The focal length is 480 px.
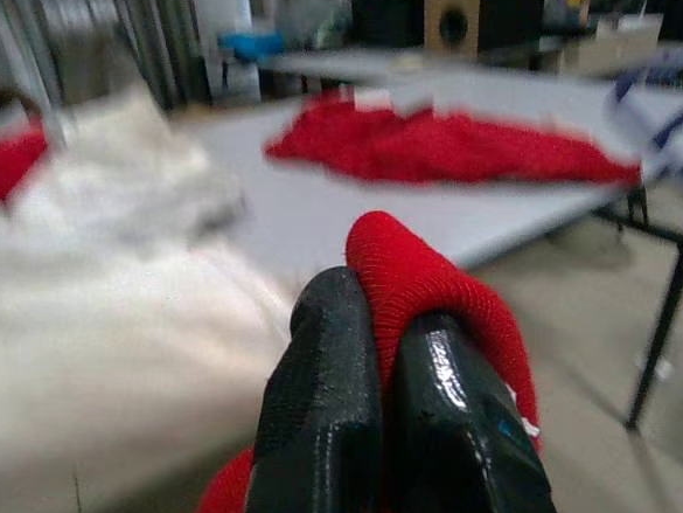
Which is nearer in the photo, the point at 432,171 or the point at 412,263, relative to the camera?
the point at 412,263

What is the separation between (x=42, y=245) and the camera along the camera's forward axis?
35.8 cm

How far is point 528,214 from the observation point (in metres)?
0.477

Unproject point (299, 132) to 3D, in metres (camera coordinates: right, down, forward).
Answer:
(-0.065, -0.187, 0.722)

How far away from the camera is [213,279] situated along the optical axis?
296mm

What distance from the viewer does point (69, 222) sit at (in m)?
0.386

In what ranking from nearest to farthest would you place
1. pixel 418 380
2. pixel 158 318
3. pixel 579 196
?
pixel 418 380 → pixel 158 318 → pixel 579 196

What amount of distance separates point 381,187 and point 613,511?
32.29 inches

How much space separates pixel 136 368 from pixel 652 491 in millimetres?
1084

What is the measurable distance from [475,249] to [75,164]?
0.379 m

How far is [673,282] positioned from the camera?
2.886 ft

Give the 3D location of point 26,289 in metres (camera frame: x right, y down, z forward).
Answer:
(-0.210, 0.022, 0.312)

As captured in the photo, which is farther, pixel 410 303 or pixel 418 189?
pixel 418 189

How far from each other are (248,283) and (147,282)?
61 mm

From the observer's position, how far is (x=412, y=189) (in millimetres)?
553

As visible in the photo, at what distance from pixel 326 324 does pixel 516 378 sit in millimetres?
32

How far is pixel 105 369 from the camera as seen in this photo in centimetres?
23.9

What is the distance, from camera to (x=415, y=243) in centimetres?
8.8

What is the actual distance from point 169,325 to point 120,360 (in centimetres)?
3.1

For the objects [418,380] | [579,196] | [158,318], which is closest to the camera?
[418,380]

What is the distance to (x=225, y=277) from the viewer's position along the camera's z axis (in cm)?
29.9

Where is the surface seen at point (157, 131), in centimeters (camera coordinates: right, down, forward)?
(-19.2, -13.0, 49.2)

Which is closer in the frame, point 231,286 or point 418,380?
point 418,380
